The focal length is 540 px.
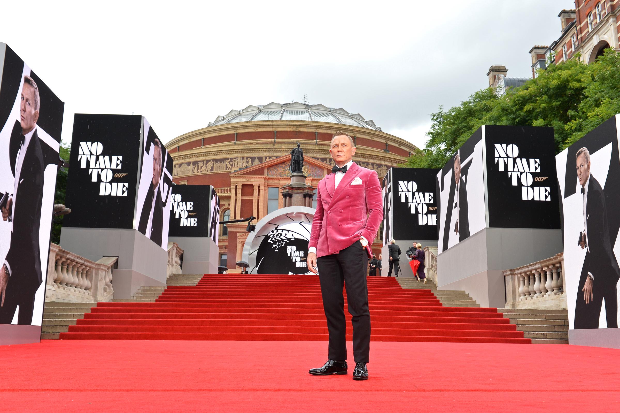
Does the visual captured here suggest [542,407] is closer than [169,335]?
Yes

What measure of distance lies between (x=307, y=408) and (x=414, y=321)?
10189 mm

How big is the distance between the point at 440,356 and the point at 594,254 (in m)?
4.52

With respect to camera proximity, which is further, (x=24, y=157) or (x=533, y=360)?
(x=24, y=157)

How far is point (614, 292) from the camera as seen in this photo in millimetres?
8461

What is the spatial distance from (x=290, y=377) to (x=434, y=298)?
483 inches

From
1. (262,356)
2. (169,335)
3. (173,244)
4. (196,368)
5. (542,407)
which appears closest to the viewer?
(542,407)

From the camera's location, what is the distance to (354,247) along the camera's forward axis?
4.22m

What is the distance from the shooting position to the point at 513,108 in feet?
84.7

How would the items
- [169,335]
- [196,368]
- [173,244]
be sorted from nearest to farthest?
[196,368] → [169,335] → [173,244]

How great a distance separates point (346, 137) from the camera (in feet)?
14.6

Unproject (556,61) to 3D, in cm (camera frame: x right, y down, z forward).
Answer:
(2323, -1371, 5131)

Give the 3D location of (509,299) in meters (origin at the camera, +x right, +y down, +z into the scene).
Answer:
(4.86, 2.27, 13.23)

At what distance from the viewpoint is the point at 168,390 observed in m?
3.16

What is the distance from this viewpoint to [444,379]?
387 centimetres

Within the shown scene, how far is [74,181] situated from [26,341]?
294 inches

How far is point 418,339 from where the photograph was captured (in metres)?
10.8

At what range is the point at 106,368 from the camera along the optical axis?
14.5 ft

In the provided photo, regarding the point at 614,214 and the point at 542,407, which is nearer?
the point at 542,407

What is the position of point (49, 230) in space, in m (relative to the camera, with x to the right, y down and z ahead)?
(-4.26, 0.39, 8.92)

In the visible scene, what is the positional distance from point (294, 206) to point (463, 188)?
1802 centimetres

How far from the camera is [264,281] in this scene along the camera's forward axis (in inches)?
719

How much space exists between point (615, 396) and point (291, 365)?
2.59 metres
